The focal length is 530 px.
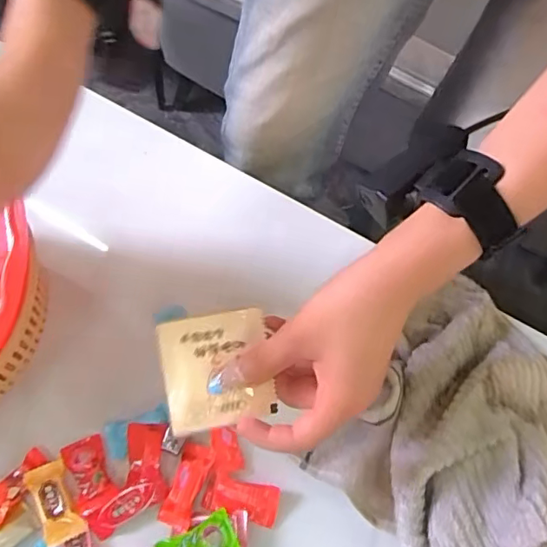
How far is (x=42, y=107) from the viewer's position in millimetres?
277

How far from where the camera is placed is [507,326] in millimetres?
425

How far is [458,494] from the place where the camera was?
1.095ft

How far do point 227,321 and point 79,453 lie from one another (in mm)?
157

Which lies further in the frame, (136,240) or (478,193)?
(136,240)

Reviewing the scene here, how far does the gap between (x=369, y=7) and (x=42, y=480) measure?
0.426 meters

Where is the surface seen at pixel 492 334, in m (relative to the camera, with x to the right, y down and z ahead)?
(0.175, 0.049, 0.422)

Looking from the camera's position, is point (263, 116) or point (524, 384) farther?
point (263, 116)

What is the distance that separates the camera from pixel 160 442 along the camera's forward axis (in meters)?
0.371

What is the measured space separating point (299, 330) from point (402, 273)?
2.52 inches

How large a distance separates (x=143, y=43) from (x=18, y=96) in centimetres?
10.1

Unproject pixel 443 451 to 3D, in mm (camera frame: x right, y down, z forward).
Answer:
(108, 113, 336)

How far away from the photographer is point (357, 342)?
11.07 inches

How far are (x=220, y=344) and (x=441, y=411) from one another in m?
0.163

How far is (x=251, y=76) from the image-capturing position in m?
0.463

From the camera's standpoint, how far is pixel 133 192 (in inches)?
18.94

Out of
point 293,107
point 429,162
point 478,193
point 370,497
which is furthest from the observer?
point 293,107

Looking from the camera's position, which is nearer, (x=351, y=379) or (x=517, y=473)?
(x=351, y=379)

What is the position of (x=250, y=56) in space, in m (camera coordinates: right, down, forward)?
(-0.020, -0.188, 0.458)

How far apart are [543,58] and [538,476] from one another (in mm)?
293

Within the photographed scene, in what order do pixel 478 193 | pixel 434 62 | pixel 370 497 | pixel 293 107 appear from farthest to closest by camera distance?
pixel 434 62
pixel 293 107
pixel 370 497
pixel 478 193

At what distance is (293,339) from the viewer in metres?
0.295

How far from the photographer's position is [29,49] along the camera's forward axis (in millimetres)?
270
